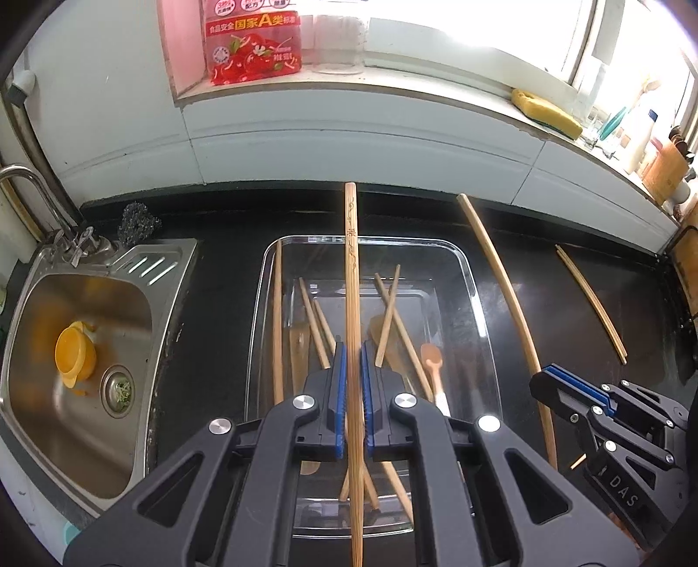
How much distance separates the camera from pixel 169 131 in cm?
23.7

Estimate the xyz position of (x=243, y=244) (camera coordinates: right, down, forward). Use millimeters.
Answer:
(-130, -50, 314)

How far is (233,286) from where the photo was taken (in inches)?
11.04

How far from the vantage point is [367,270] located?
0.290m

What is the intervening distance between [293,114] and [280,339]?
0.756 feet

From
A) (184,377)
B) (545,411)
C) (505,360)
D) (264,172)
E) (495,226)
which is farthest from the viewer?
(495,226)

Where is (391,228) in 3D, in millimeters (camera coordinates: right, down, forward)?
(56, -73, 343)

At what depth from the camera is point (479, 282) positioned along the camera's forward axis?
1.006ft

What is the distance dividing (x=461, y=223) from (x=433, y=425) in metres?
0.346

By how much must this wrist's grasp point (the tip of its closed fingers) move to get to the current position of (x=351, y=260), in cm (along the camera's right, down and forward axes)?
(0.2, -4.8, 1.2)

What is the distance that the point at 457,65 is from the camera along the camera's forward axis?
0.237 m

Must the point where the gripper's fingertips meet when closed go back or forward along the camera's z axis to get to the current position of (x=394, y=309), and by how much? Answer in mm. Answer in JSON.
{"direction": "forward", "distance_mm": 137}

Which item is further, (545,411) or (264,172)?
(264,172)

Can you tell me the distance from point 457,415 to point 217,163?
1.299 ft

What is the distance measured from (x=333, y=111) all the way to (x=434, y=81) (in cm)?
13.6

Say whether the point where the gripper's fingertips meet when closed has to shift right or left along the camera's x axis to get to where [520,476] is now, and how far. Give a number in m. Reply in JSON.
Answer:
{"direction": "right", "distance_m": 0.045}

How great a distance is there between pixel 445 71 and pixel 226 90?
0.875 ft

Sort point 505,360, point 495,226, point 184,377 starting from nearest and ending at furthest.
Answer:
point 184,377 < point 505,360 < point 495,226

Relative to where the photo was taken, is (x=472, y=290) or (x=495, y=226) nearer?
(x=472, y=290)

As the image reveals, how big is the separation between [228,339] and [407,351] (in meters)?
0.177

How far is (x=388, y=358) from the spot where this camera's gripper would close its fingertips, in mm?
123

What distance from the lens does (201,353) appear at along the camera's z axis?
0.237m

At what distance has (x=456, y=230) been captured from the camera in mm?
352

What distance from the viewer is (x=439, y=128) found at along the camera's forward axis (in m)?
0.251

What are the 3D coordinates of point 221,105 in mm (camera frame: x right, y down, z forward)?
(-140, -197, 222)

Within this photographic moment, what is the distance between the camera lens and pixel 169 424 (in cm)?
19.3

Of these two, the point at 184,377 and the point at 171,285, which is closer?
the point at 184,377
